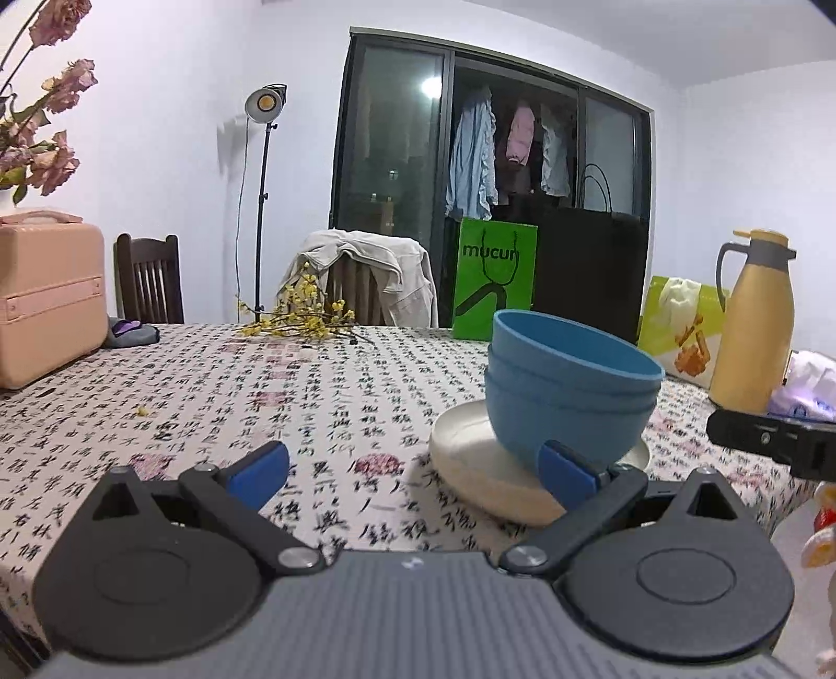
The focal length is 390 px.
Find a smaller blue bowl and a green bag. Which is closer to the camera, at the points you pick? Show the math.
Smaller blue bowl: pixel (523, 423), depth ≈ 26.8 cm
Green bag: pixel (497, 253), depth ≈ 83.9 cm
Depths: 26.8 < 83.9
Answer: smaller blue bowl
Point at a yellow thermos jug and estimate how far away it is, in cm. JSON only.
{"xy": [732, 390], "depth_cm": 49.4}
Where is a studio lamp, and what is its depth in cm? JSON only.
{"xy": [265, 102], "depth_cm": 153.6}
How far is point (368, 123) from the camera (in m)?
2.093
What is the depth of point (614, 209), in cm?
258.3
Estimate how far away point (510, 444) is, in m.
0.287
